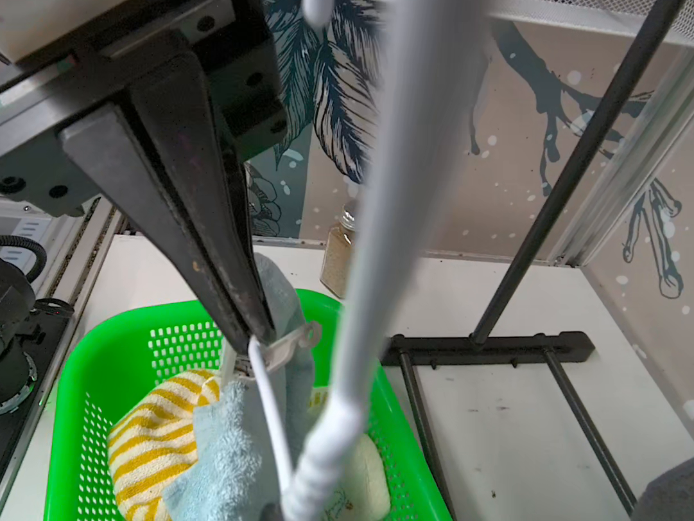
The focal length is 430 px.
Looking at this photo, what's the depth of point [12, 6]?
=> 0.091 metres.
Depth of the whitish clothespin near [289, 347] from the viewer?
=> 0.135 metres.
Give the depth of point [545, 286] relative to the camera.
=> 0.684 metres.
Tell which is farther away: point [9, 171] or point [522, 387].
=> Point [522, 387].
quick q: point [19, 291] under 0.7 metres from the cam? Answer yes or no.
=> Yes.
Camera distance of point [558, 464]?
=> 0.476 metres.
